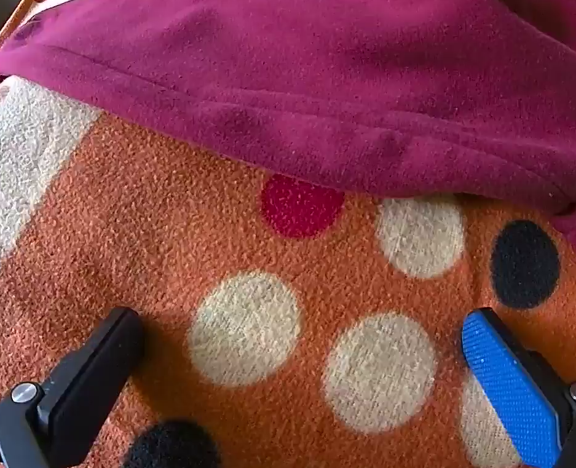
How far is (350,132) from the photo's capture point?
4.26 inches

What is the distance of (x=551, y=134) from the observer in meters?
0.105

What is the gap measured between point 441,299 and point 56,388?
10.5 cm

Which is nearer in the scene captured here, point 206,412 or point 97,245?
point 206,412

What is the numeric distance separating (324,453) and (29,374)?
0.091 metres

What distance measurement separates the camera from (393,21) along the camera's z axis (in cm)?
11.5

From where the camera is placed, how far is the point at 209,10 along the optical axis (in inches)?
6.20

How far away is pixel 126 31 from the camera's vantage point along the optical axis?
0.520 feet

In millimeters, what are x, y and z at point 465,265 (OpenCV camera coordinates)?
(56, 11, 111)

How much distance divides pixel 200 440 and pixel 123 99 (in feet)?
0.391

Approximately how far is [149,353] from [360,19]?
0.135 m

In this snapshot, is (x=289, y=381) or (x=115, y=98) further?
(x=115, y=98)

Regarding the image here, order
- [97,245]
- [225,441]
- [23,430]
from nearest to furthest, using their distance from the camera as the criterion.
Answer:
[23,430] → [225,441] → [97,245]

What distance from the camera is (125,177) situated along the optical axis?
0.127 meters

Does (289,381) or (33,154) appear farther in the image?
(33,154)

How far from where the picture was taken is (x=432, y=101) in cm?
11.9

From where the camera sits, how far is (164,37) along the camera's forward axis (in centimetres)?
15.3

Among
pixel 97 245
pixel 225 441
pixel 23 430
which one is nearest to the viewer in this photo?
pixel 23 430

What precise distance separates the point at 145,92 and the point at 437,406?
14.3cm

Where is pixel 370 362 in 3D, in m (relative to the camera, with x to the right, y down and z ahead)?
(0.022, 0.035, 0.098)

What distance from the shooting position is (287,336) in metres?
0.103

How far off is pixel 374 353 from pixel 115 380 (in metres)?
0.070

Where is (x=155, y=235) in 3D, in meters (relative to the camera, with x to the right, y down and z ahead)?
(-0.043, 0.001, 0.118)
